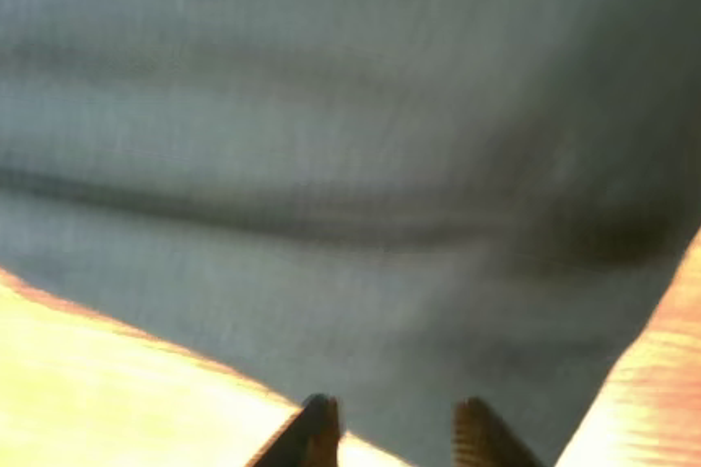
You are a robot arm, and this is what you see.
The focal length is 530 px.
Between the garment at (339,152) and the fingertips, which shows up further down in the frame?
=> the fingertips
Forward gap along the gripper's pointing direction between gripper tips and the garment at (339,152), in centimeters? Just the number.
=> 8.7
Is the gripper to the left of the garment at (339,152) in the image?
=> no
